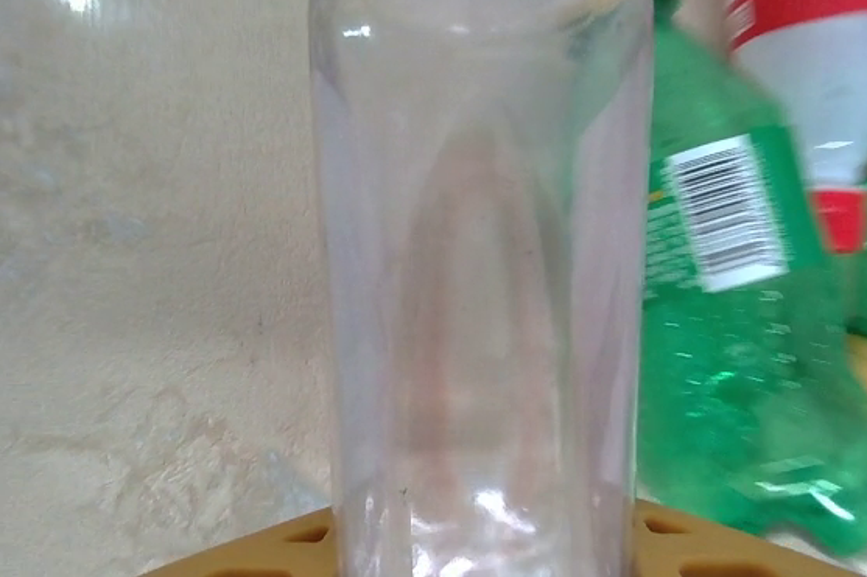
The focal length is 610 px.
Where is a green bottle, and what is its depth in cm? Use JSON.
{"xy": [760, 433], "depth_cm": 13.6}
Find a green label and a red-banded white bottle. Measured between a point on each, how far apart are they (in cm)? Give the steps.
Green label: at (729, 224), depth ≈ 13.1 cm
Red-banded white bottle: at (819, 6), depth ≈ 16.1 cm
Gap in the image plane ≈ 7.3 cm
Depth gap = 16.1 - 13.1 = 3.0 cm
Straight-line distance = √(gap in the image plane² + depth gap²) = √(7.3² + 3.0²) = 7.9 cm
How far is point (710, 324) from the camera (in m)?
0.14
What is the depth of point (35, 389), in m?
0.17
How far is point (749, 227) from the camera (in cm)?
13.0
